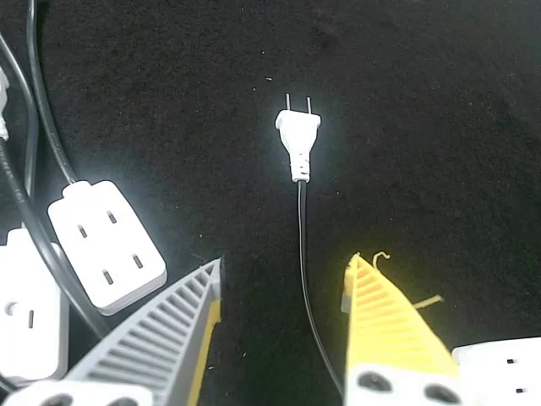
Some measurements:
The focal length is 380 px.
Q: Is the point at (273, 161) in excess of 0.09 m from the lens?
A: Yes.
